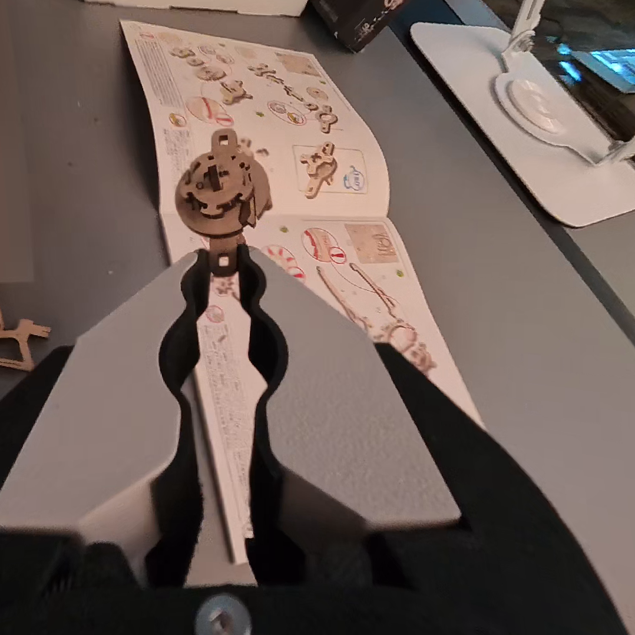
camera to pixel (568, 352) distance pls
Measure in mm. about 322 millimeters
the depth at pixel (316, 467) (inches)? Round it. about 3 inches
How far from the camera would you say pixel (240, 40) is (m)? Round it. about 0.31 meters
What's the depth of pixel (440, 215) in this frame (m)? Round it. about 0.33 meters
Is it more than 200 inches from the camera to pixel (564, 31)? nope
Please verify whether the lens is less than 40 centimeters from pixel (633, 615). yep
